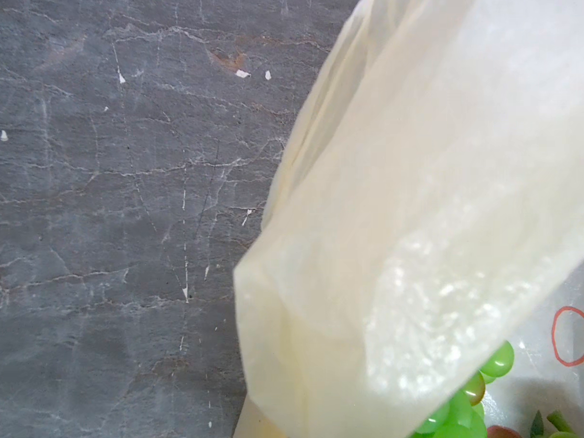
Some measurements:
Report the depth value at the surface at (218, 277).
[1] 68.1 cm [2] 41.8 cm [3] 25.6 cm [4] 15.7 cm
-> 4
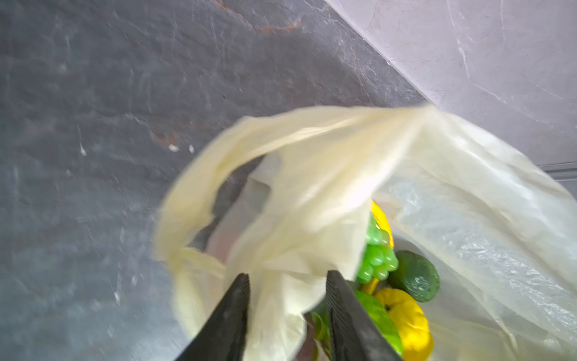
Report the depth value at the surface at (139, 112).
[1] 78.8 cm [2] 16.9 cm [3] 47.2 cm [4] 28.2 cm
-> 2
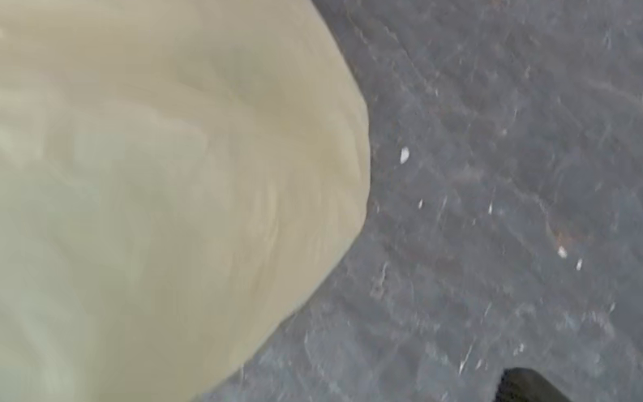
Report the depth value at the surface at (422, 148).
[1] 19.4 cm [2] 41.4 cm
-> 2
